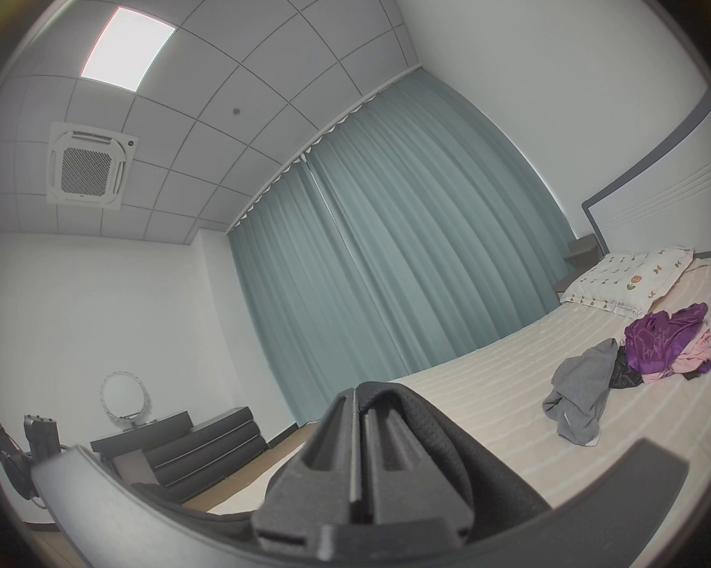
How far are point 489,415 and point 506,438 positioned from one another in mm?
133

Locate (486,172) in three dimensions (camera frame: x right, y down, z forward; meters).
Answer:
(1.025, -0.879, 1.307)

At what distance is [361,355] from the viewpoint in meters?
1.787

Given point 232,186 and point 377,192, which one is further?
point 232,186

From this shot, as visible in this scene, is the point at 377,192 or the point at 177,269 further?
the point at 177,269

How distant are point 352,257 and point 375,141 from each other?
114.9 cm

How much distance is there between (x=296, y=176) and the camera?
2.127 m

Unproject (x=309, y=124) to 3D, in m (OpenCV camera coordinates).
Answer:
(-0.488, -1.684, 1.793)

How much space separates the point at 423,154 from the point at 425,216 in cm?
56.9

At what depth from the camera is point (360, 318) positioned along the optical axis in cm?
178.7

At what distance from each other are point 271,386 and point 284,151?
2751 mm

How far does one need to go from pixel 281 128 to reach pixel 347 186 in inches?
37.36

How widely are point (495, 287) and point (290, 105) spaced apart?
238.2 cm

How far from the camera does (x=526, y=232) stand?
3.959 ft

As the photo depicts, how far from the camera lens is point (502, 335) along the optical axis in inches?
50.62

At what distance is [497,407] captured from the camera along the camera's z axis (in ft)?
1.652

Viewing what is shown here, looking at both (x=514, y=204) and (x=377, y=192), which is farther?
(x=377, y=192)

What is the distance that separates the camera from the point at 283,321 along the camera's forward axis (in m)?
2.208

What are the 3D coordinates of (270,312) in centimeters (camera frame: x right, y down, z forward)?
(-101.0, 33.6, 230.5)

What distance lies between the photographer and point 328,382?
1.968 meters

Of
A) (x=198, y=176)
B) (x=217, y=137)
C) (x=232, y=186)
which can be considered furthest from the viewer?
(x=232, y=186)

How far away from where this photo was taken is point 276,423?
2.001 m

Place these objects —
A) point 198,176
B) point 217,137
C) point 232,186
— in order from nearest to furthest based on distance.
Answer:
1. point 217,137
2. point 198,176
3. point 232,186
